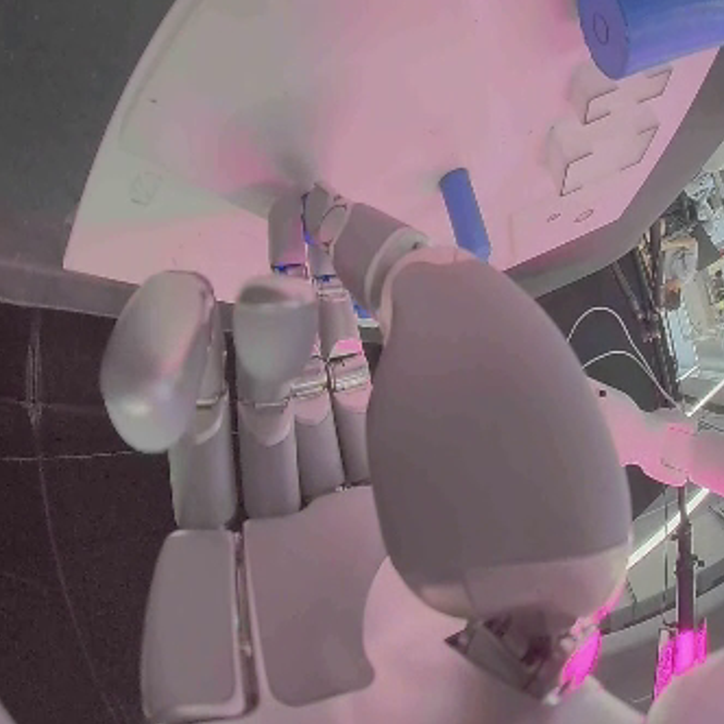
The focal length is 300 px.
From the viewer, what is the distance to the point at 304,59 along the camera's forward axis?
0.075 m

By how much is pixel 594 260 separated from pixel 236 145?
0.660 metres

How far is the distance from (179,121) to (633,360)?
0.943 metres

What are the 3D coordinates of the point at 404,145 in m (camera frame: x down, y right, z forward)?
(-0.082, 0.019, 0.122)

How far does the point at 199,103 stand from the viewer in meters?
0.078

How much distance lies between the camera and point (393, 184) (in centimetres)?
14.8

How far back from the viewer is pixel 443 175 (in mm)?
149

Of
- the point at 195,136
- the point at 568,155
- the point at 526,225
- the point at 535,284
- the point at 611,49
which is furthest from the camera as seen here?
the point at 535,284

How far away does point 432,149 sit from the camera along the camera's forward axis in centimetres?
12.8

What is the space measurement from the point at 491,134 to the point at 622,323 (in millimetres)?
779

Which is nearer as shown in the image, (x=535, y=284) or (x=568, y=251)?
(x=568, y=251)

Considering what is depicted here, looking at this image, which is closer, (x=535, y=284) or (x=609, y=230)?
(x=609, y=230)

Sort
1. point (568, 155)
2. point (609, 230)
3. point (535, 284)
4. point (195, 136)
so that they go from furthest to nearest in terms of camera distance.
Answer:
point (535, 284), point (609, 230), point (568, 155), point (195, 136)

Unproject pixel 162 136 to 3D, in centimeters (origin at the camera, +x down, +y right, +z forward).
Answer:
(-6.5, -8.0, 8.5)

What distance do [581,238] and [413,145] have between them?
343 mm

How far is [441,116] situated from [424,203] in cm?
6.2

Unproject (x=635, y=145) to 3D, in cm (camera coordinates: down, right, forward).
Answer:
(-10.1, 16.6, 10.7)

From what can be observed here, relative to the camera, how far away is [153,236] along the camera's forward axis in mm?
140

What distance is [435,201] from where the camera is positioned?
171 mm

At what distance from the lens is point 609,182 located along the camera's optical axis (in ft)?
0.581

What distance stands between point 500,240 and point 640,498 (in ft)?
4.311

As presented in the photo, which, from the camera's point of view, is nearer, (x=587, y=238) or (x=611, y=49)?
(x=611, y=49)

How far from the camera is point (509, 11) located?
6.3 centimetres
